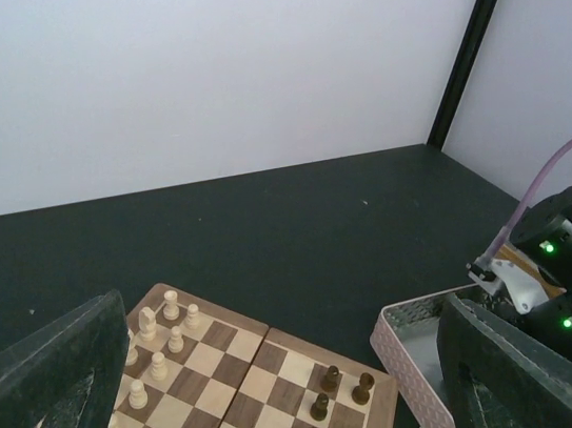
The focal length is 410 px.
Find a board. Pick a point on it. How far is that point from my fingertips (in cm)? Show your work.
Where the fingertips would meet: pixel (284, 320), depth ~ 9.6 cm
Board: pixel (278, 391), depth ~ 39.2 cm
Forward = object depth - fingertip depth = 39.2 - 9.6 = 29.6 cm
Right of the fingertips ~ -0.4 cm
Down from the fingertips ~ 17.1 cm
Straight-line distance = sqrt(forward**2 + right**2 + down**2) = sqrt(29.6**2 + (-0.4)**2 + 17.1**2) = 34.2 cm
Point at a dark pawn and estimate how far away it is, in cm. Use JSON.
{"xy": [360, 391], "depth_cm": 38.8}
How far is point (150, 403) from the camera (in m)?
0.368
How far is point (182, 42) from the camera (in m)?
0.605
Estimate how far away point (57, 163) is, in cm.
61.0
